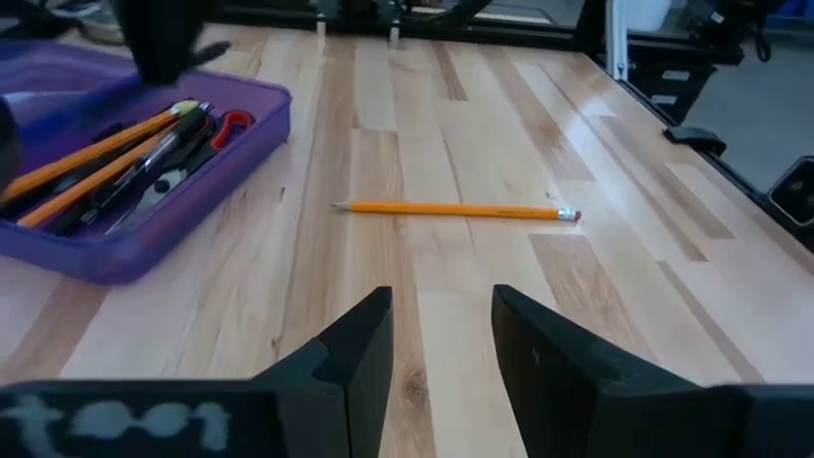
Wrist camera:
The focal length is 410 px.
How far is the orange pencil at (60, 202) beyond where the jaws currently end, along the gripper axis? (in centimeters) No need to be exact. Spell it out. fourteen centimetres
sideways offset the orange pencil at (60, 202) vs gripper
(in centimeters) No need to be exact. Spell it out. twenty-two centimetres to the left
